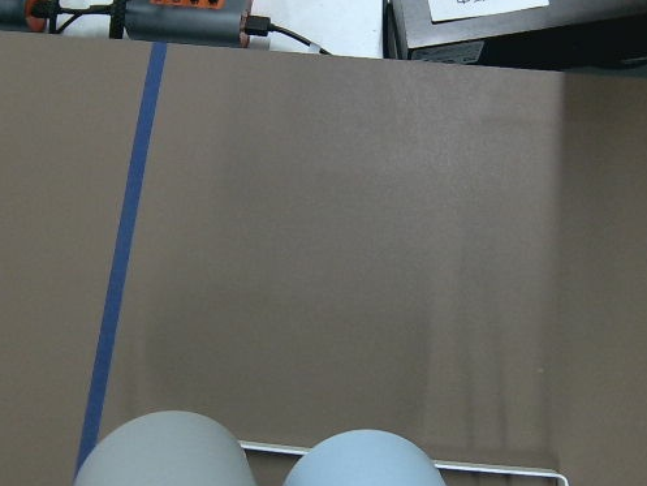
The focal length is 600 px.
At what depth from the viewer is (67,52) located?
1.289 feet

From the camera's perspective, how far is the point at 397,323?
34.5 cm

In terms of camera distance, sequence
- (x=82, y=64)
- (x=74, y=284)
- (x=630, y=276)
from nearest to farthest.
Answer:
1. (x=630, y=276)
2. (x=74, y=284)
3. (x=82, y=64)

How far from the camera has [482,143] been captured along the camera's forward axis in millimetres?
360

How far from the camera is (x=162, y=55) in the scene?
0.387 meters

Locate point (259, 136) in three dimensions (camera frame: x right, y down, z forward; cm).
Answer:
(-3.9, -6.5, 37.2)

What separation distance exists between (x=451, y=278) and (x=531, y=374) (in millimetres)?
70

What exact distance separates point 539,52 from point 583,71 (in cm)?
4.9

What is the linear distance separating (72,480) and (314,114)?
0.845 ft

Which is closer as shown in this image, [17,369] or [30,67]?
[17,369]

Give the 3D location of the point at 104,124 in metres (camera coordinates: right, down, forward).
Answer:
(-0.136, -0.074, 0.382)

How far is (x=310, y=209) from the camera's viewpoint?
362 mm

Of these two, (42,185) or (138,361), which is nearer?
(138,361)

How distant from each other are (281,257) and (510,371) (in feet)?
0.482

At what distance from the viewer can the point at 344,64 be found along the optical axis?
376 mm

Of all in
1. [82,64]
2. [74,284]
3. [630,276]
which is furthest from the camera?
[82,64]

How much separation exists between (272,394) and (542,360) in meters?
0.154

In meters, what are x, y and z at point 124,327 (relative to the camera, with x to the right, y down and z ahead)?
(-0.118, 0.050, 0.357)

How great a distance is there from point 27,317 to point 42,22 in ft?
0.872

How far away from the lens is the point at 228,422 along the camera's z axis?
13.46 inches

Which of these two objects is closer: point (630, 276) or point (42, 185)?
point (630, 276)

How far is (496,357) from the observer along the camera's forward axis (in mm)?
337

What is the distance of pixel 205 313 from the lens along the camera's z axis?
0.355 metres
